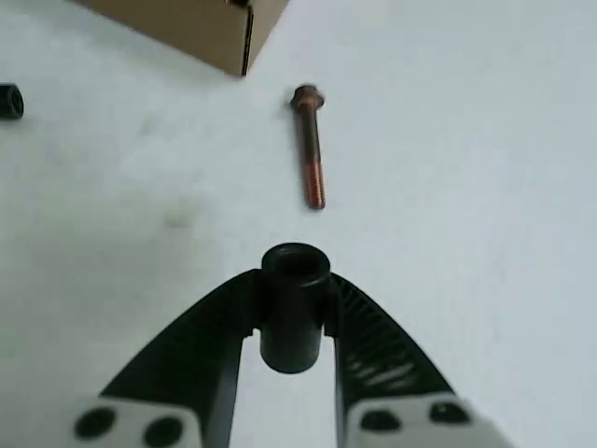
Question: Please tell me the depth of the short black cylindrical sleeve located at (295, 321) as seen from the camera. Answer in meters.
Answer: Approx. 0.126 meters

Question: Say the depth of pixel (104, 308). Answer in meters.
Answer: Approx. 0.202 meters

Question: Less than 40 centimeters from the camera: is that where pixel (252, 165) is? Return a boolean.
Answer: True

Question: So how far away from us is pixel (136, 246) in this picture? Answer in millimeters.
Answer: Approx. 215 millimeters

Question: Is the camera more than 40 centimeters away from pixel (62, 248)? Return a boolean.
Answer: False

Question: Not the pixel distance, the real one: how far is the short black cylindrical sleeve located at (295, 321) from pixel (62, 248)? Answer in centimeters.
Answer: Approx. 14.3 centimeters

